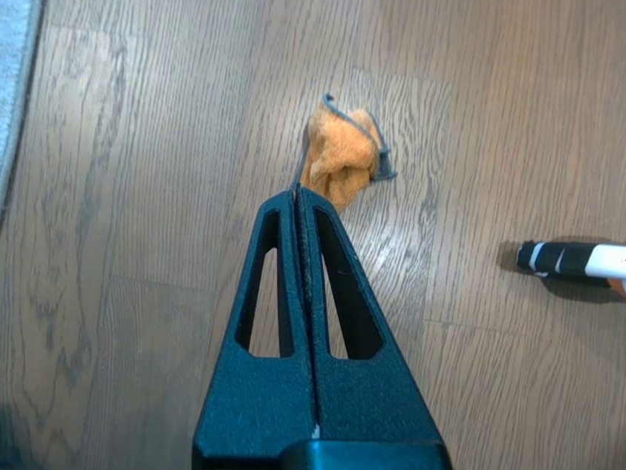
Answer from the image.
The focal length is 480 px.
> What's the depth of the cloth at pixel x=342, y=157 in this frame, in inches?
Close to 19.5 inches.
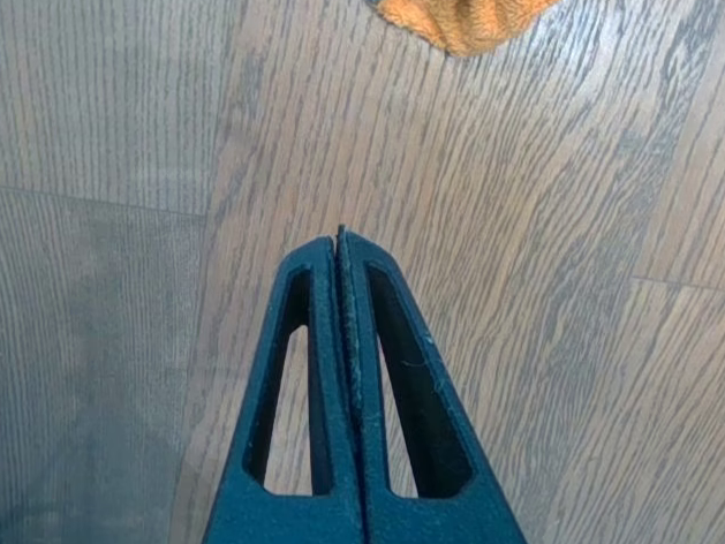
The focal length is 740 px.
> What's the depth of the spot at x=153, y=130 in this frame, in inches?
Close to 16.0 inches.
